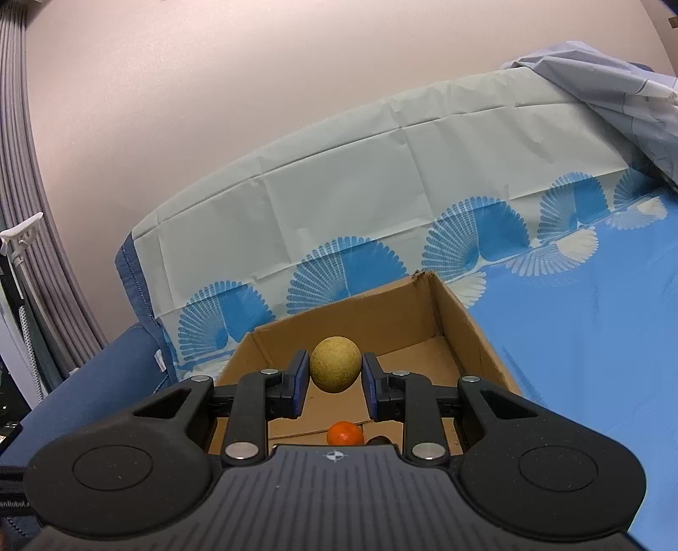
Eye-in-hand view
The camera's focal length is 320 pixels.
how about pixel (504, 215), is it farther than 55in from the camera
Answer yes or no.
No
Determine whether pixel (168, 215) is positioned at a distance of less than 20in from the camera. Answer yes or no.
No
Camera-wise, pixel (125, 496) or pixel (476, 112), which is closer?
Pixel (125, 496)
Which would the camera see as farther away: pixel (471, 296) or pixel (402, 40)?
Pixel (402, 40)
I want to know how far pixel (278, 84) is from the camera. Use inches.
About 29.0in
